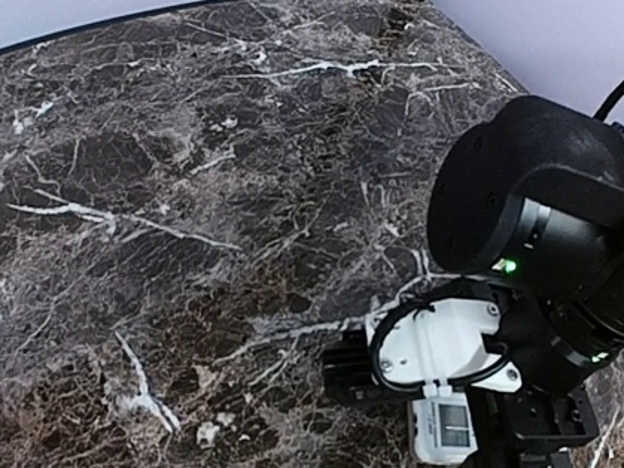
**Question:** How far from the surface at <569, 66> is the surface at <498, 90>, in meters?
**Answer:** Approximately 0.159 meters.

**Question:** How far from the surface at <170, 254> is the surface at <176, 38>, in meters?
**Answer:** Approximately 0.247 meters.

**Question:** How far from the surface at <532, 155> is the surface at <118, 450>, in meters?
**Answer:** Approximately 0.256 meters.

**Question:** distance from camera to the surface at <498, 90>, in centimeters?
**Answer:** Approximately 62.8 centimeters.

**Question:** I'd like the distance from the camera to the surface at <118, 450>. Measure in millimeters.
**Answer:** Approximately 258 millimeters.

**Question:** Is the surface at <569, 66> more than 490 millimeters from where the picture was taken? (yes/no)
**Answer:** Yes.

